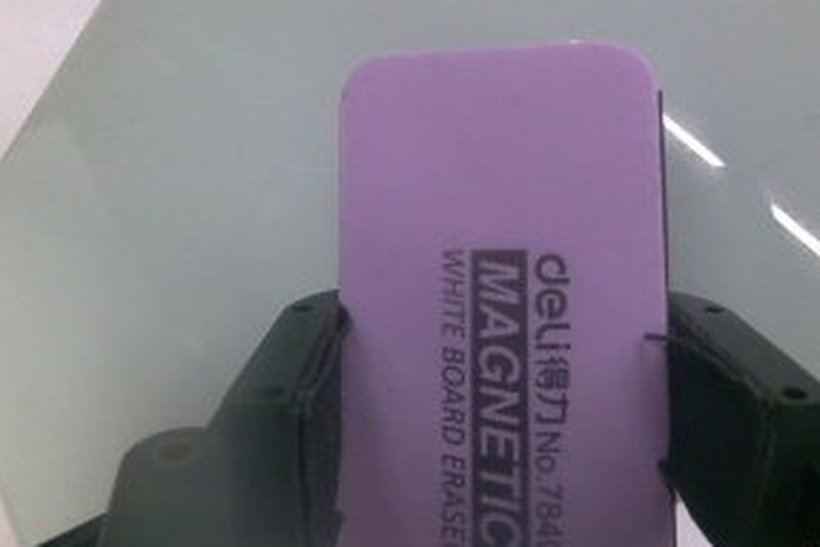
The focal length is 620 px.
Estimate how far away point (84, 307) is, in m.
0.19
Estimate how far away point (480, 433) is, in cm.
8.0
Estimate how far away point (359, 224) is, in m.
0.09
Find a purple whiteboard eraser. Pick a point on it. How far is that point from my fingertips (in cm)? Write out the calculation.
Where the fingertips would meet: at (492, 348), depth ≈ 11.2 cm
Purple whiteboard eraser: at (506, 496), depth ≈ 7.9 cm
Forward = object depth - fingertip depth = 7.9 - 11.2 = -3.3 cm
Right of the fingertips ≈ -0.1 cm
Down from the fingertips ≈ 1.7 cm
Straight-line distance = √(forward² + right² + down²) = √((-3.3)² + (-0.1)² + 1.7²) = 3.7 cm
